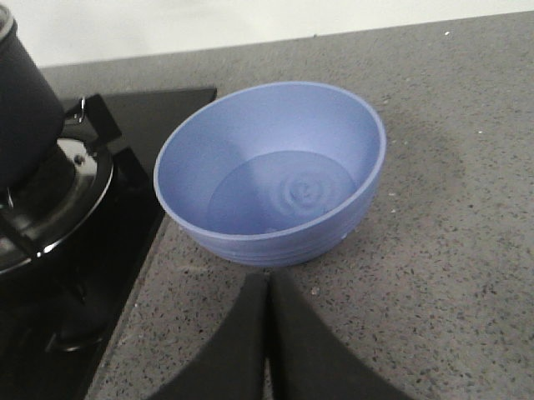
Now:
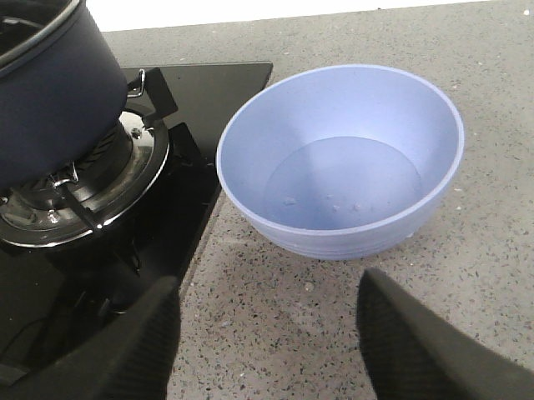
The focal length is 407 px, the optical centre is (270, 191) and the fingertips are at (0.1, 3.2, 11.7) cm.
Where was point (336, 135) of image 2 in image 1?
[276, 150]
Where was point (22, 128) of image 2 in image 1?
out of view
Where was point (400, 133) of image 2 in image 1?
[335, 145]
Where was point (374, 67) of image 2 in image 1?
[305, 83]
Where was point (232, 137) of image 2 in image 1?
[170, 155]
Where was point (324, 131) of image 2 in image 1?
[265, 146]
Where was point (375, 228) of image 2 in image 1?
[306, 229]
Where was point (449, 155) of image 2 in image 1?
[374, 158]
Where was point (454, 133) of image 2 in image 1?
[378, 139]
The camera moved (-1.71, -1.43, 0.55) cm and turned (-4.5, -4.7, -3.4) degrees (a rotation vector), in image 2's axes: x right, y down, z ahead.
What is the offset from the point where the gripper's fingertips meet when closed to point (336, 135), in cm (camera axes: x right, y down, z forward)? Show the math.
In image 1: (276, 150)
Lens distortion: small
Without the rotation = (276, 150) rotated by (4.5, 4.7, 3.4) degrees = (313, 119)
Parallax in x = 313 - 336 = -23 px
Pixels from centre = 313 - 270 = 43 px
Depth = (focal length * move right - pixels from centre * move ahead) / parallax = (407 * (-1.71) - 43 * 0.55) / (-23) = (-695.97 - 23.65) / (-23) = -719.62 / (-23) = 31.3 cm
Right of the camera = (x - centre x) * depth / focal length = (336 - 270) * 31.3 / 407 = 5.1 cm
Down from the camera = (y - centre y) * depth / focal length = (135 - 191) * 31.3 / 407 = -4.3 cm
Offset = (right, down, depth) - fingertips = (5.1, -4.3, 31.3) - (0.1, 3.2, 11.7) = (5.0, -7.5, 19.6) cm
Between the fingers? no
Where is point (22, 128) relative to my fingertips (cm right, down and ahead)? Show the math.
In image 1: out of view, so can't triangulate
Estimated depth ~ 26.6 cm
Right of the camera ~ -16.0 cm
Down from the camera ~ -4.1 cm
Offset = (right, down, depth) - fingertips = (-16.0, -4.1, 26.6) - (0.1, 3.2, 11.7) = (-16.1, -7.3, 14.9) cm
Between the fingers? no
